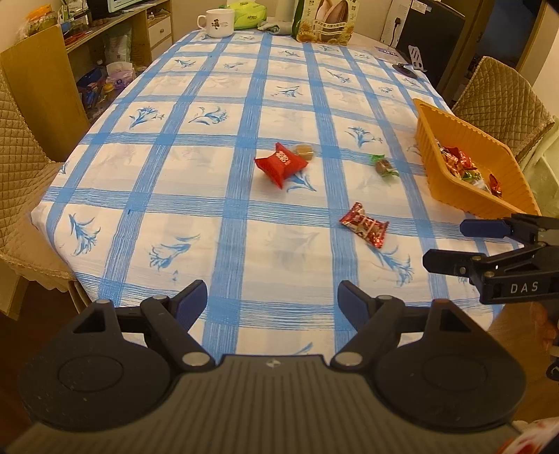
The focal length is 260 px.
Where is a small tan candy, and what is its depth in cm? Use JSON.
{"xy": [305, 151], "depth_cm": 33.8}
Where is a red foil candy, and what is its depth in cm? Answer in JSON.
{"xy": [365, 224], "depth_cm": 27.6}
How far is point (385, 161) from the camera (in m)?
0.343
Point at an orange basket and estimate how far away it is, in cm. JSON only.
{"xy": [433, 167], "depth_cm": 32.3}
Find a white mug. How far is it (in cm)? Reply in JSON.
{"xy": [216, 23], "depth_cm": 56.5}
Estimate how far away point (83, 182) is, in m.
0.283
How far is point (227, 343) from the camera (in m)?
0.207
